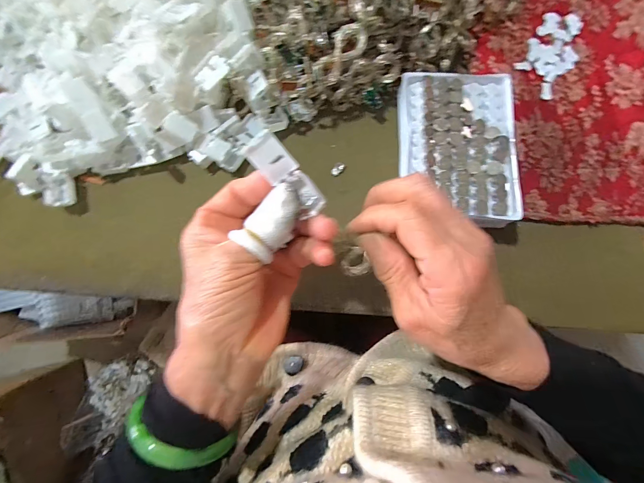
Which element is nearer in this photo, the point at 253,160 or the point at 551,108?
the point at 253,160

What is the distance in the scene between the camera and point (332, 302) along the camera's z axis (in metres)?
0.280

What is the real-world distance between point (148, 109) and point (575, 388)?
1.346 feet

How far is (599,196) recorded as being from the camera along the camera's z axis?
0.287 meters

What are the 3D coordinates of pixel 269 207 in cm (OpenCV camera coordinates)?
(-3.0, -1.9, 17.5)

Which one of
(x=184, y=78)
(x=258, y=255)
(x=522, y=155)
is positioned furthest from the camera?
(x=522, y=155)

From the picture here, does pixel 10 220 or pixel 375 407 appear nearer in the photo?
pixel 375 407

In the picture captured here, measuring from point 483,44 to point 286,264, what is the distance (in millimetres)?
286

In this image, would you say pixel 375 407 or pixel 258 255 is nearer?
pixel 258 255

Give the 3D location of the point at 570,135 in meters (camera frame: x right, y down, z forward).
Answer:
(0.230, -0.098, 0.287)

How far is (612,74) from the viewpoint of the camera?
0.962 feet

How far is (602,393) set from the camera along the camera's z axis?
0.235 metres

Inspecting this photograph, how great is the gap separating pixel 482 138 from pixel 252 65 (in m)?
0.205

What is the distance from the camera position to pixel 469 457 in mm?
188

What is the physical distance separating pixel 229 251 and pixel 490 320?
5.78 inches

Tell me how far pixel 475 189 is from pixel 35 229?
0.379 m

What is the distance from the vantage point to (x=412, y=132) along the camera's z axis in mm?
267

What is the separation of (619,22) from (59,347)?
1.426 meters

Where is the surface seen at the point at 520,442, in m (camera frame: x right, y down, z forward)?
(0.144, 0.145, 0.224)

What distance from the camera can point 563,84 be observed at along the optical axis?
0.298 meters

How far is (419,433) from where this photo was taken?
195 millimetres

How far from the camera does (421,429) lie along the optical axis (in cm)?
19.7

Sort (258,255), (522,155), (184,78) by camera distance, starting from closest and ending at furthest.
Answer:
(258,255), (184,78), (522,155)
